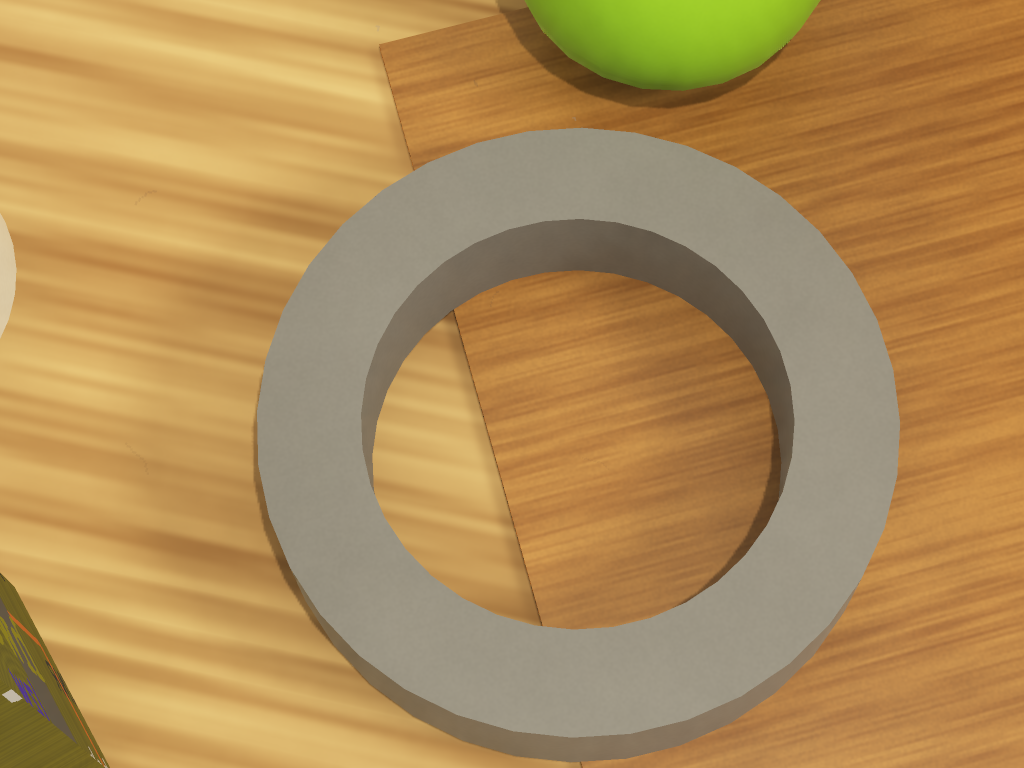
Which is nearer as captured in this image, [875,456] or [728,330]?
[875,456]

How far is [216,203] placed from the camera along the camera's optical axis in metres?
0.419

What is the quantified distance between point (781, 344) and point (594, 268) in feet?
0.152

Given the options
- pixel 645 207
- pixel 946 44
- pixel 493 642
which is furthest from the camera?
pixel 946 44

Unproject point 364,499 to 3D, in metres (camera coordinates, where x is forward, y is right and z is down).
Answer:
(0.370, -0.026, 0.020)

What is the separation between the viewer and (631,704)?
1.170 ft

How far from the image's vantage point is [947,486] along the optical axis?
0.393 m

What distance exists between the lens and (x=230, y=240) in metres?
0.416

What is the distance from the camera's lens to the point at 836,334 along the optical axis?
37.8 cm

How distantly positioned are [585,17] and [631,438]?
78 millimetres

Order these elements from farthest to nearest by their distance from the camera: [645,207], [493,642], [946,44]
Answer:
[946,44]
[645,207]
[493,642]

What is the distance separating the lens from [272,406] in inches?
14.80

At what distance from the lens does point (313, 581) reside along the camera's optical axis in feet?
1.198

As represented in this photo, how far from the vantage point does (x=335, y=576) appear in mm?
365

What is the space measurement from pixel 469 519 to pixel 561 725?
0.054 meters

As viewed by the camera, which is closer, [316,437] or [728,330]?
[316,437]

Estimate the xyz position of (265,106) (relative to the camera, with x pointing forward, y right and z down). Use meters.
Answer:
(0.426, -0.049, -0.055)

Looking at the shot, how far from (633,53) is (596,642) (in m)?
0.107

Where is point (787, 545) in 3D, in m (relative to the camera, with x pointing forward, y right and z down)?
(0.365, 0.047, 0.028)

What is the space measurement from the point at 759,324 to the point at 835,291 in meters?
0.015

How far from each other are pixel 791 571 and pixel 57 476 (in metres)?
0.139

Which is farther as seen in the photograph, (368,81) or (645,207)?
(368,81)

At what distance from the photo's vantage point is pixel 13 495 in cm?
39.9
